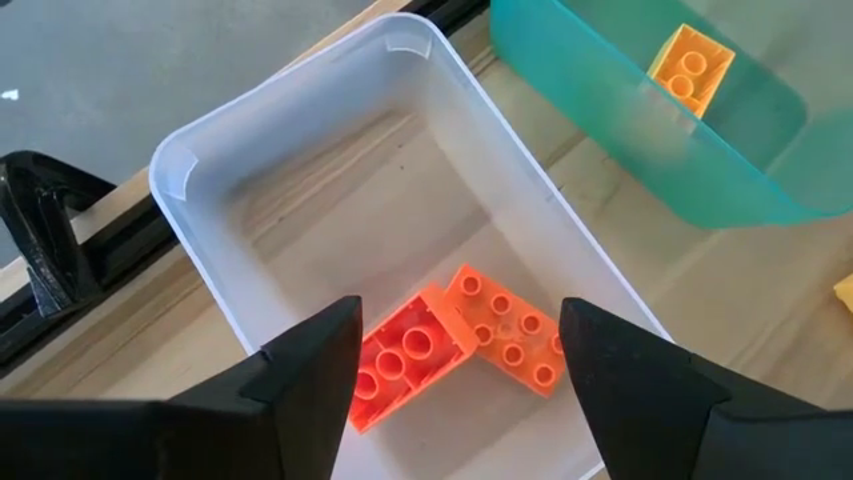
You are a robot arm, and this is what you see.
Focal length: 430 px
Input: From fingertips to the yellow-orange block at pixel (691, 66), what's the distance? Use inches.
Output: about 8.2 in
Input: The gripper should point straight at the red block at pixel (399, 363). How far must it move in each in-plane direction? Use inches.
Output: 0.9 in to the left, then 2.0 in down
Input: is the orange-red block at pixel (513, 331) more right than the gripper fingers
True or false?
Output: true
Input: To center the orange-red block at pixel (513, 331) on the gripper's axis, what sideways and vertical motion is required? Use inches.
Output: 1.1 in to the right, then 1.9 in down
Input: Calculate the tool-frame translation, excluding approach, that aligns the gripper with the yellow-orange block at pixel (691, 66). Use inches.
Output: 5.0 in to the right, then 2.6 in up
